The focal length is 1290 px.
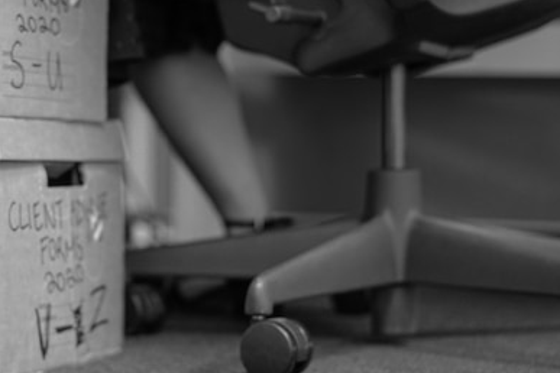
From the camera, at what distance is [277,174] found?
8.50ft

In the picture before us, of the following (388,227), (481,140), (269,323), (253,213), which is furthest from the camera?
(481,140)

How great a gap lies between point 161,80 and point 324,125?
69 cm

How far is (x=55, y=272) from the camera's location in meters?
1.44

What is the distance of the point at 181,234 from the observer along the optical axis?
2.60 metres

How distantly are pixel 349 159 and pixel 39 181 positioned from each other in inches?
46.9

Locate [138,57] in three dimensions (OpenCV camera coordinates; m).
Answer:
(-0.18, -0.17, 1.63)

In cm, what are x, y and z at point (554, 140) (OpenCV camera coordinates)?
(51, -9, 241)

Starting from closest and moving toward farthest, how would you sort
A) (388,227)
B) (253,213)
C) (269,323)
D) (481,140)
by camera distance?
(269,323) < (388,227) < (253,213) < (481,140)

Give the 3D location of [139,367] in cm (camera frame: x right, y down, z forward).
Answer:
(-16, 21, 147)

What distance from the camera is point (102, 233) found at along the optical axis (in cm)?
153

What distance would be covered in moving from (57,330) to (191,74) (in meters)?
0.60

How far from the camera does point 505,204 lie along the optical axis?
246 cm

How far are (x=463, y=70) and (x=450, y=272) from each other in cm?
85

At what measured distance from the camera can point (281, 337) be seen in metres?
1.36

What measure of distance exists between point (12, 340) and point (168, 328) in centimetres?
43

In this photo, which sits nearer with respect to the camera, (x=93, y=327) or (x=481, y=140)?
(x=93, y=327)

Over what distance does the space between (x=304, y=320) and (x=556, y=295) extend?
0.45 metres

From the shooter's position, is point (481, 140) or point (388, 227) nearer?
point (388, 227)

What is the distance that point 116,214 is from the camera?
156cm

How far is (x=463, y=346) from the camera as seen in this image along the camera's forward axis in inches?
64.5

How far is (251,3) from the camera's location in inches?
60.7

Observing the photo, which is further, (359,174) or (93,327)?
(359,174)
